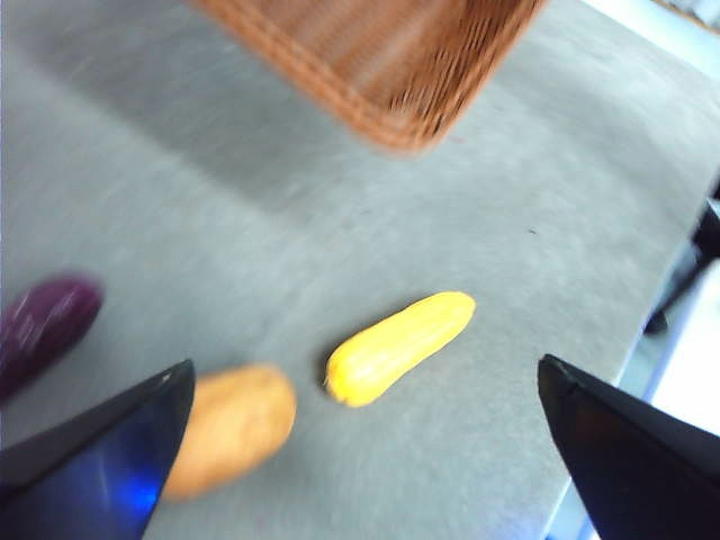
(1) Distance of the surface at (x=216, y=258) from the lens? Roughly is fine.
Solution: It's roughly 16 inches from the lens.
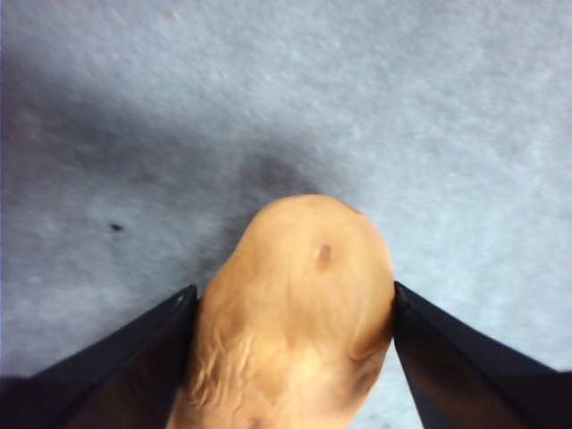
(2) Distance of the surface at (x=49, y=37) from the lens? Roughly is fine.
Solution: It's roughly 5 inches from the lens.
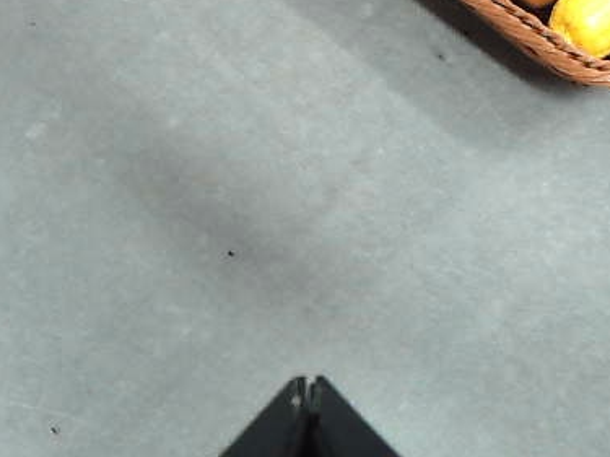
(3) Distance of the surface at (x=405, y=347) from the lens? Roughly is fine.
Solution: It's roughly 17 inches from the lens.
